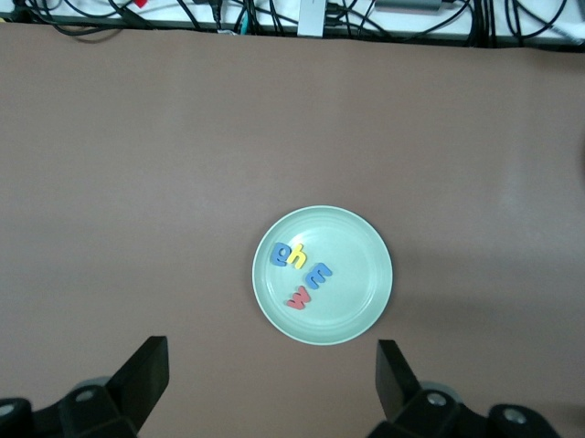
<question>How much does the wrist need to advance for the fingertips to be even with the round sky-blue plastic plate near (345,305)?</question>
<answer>13.8 inches.</answer>
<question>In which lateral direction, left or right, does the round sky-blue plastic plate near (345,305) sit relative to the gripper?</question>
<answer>Right.</answer>
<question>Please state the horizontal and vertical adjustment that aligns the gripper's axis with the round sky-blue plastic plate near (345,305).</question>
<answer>3.3 inches right / 3.5 inches down.</answer>
